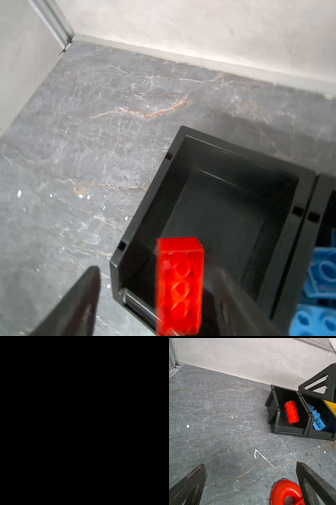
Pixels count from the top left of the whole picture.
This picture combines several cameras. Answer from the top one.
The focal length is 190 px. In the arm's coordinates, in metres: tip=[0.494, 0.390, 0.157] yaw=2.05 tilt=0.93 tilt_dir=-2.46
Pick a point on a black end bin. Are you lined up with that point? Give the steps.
Black end bin: pixel (243, 156)
Spot straight below the gripper: (187, 266)
Offset right in the picture ≈ 0.065 m
Offset up in the picture ≈ 0.084 m
Picture right, in the arm's axes = (cos(yaw), sin(yaw)) = (cos(2.05), sin(2.05)) = (-0.461, 0.887)
Picture up, in the arm's axes = (-sin(yaw), cos(yaw)) = (-0.887, -0.461)
Move = offset right × picture right + offset up × picture up = 0.065 × (-0.461, 0.887) + 0.084 × (-0.887, -0.461) = (-0.104, 0.019) m
Goal = tip + move = (0.494, 0.390) + (-0.104, 0.019) = (0.390, 0.409) m
Distance to move = √((-0.104)² + 0.019²) = 0.106 m
Lined up (within 0.02 m)? 0.106 ≥ 0.02, so no
